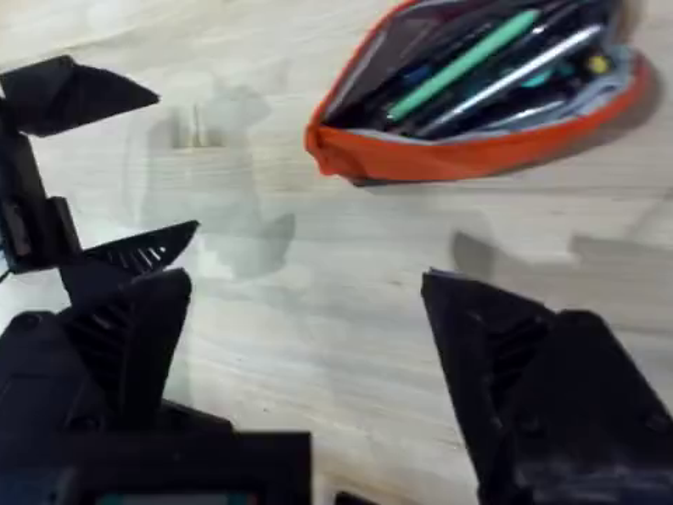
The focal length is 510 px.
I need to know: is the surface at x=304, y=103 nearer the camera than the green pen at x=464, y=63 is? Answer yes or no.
no

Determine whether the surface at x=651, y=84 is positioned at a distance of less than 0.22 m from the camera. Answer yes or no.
no

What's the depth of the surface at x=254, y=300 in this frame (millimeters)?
513

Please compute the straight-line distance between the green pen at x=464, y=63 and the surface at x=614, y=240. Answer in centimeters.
15.4

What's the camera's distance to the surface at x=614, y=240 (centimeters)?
35.3

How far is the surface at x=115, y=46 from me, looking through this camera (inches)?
23.3

